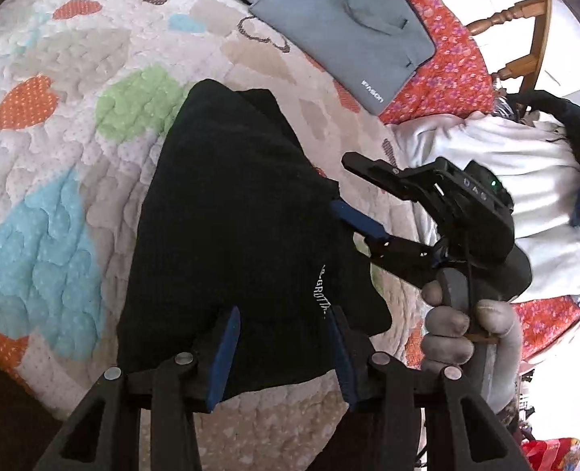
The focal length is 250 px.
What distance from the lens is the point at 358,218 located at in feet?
0.711

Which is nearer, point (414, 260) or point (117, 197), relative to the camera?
point (117, 197)

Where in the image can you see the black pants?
[235,217]

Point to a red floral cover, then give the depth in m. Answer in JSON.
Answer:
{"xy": [444, 71], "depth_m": 0.464}

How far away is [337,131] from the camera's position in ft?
1.150

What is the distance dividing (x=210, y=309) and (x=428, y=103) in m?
0.787

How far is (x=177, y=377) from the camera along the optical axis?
6.1 cm

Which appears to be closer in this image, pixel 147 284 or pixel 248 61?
pixel 147 284

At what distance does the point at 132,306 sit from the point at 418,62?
2.312 ft

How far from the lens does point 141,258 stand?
0.102 metres

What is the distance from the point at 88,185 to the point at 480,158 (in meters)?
0.788

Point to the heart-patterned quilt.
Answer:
[61,75]

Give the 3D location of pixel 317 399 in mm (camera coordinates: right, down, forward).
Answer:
(26, 145, 184)

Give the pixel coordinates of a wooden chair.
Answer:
(524, 65)

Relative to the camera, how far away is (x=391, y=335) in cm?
30.2

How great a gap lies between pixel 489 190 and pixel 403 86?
47.1 cm

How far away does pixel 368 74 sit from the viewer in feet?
1.457

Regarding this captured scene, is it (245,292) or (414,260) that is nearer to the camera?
(245,292)

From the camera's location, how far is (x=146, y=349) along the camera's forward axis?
0.291ft

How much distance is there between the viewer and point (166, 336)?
9.4 centimetres

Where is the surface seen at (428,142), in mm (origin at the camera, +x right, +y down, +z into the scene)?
(385, -260, 575)

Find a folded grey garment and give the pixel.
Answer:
(344,27)
